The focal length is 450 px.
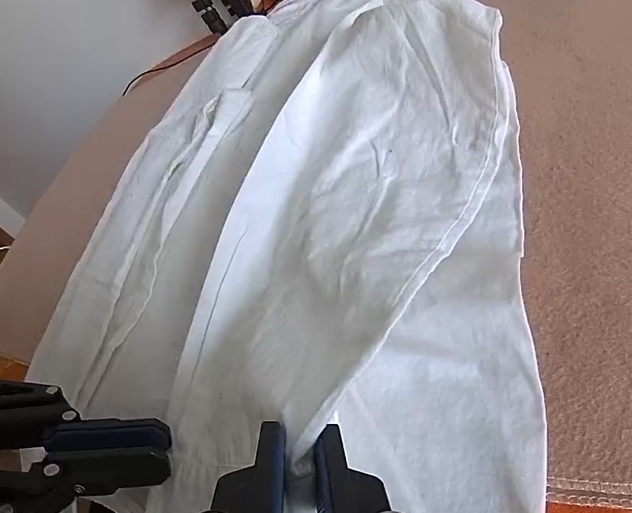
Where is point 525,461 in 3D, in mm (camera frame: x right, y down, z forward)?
(69, 63, 121)

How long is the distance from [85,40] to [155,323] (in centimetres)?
82.1

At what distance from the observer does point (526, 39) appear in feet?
0.894

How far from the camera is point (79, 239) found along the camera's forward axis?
0.404m

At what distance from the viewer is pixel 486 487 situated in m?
0.122

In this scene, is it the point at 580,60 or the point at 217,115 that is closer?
the point at 580,60

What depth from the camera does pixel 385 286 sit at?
16.7 centimetres

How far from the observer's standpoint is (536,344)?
146 millimetres

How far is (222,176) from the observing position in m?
0.301

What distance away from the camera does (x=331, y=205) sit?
22.2 cm

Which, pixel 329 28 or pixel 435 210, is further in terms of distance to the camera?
pixel 329 28

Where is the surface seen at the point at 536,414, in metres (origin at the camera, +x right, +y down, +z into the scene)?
(0.074, 0.050, 0.129)

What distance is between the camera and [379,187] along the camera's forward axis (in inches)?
8.61

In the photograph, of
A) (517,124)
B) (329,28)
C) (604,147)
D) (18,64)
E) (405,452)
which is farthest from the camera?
(18,64)

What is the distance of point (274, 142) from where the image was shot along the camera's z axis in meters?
0.258

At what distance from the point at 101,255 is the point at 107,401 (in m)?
0.123

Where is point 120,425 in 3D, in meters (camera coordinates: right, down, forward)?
(-0.084, 0.070, 0.168)

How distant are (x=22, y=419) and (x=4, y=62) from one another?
3.632 ft

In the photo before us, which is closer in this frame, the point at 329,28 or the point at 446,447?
the point at 446,447

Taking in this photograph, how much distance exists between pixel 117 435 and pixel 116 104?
0.718m

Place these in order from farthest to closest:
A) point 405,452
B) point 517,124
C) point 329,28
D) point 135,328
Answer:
point 329,28 → point 135,328 → point 517,124 → point 405,452

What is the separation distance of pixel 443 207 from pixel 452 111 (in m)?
0.070

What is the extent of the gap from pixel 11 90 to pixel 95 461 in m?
1.211
